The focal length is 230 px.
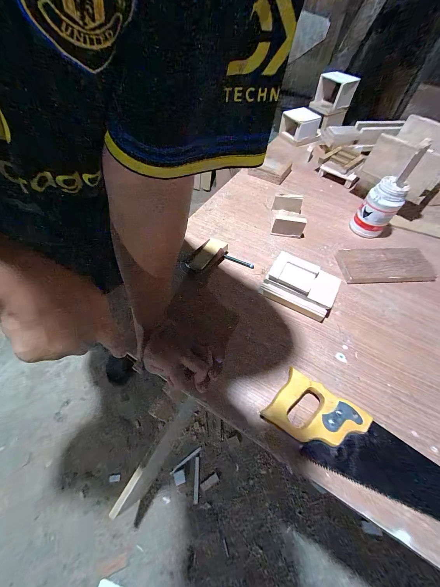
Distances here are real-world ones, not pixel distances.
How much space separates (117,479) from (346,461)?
0.944 meters

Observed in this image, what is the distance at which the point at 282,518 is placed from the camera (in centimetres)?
85.0

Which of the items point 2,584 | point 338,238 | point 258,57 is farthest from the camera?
point 2,584

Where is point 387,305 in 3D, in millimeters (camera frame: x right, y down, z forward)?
(360, 26, 493)

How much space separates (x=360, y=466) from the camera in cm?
32.9

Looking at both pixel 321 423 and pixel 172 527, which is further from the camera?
pixel 172 527

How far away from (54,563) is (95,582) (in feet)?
0.507

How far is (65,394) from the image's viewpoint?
41.07 inches

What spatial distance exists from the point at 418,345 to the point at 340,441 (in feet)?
0.881

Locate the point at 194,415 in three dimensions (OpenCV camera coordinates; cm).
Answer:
(-11.1, 54.0, 101.5)

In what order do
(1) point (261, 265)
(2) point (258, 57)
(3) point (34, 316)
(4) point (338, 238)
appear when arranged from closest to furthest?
(2) point (258, 57), (3) point (34, 316), (1) point (261, 265), (4) point (338, 238)

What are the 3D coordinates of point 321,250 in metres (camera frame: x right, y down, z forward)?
(0.262, -0.111, 0.590)

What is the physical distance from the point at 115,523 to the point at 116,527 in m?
0.015

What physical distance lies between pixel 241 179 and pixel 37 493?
1.359m

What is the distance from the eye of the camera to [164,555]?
2.559ft

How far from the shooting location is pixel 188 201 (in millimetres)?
253

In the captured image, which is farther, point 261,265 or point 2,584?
point 2,584

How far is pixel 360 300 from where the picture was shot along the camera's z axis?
0.507 m

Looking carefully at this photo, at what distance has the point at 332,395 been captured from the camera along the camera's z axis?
37.7cm

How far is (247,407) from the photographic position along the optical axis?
0.378 metres

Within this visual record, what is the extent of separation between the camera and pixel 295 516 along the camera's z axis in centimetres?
85.0

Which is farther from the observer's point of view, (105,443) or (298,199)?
(105,443)

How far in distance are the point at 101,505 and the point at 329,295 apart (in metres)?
1.095
